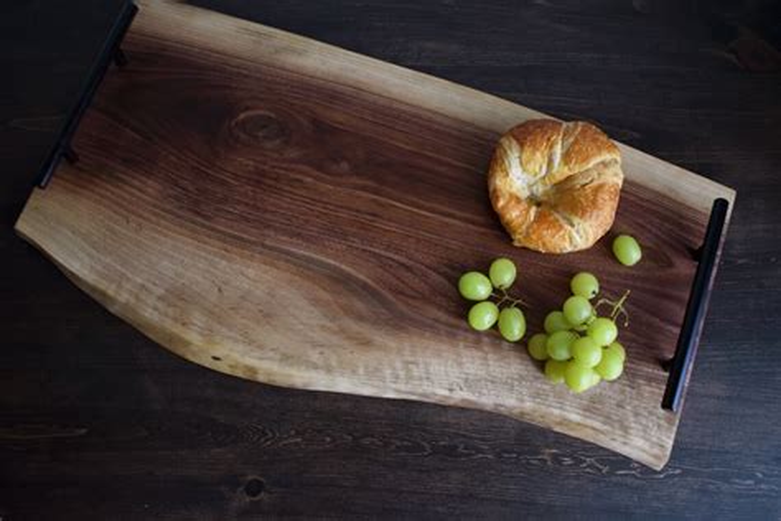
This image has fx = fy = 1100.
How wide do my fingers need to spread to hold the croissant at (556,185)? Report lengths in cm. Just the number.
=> 12.0
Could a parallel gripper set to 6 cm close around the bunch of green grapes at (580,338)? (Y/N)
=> N.
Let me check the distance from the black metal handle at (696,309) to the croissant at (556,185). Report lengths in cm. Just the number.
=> 16.3
